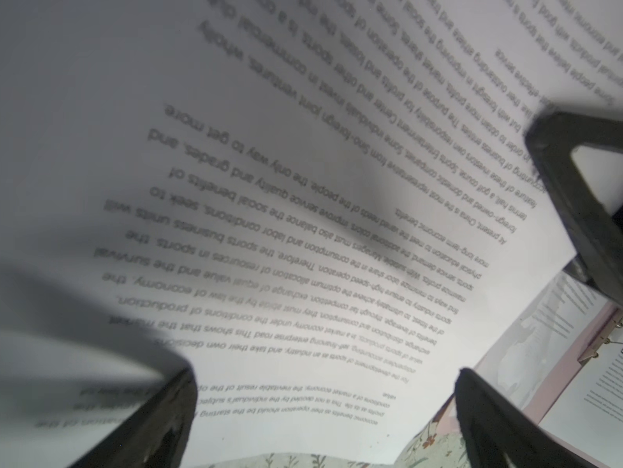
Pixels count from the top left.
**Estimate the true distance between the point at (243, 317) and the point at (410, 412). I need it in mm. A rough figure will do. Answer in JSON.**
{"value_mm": 151}

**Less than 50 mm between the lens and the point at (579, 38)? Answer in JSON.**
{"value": false}

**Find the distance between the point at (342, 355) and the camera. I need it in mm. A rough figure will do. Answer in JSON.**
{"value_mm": 126}

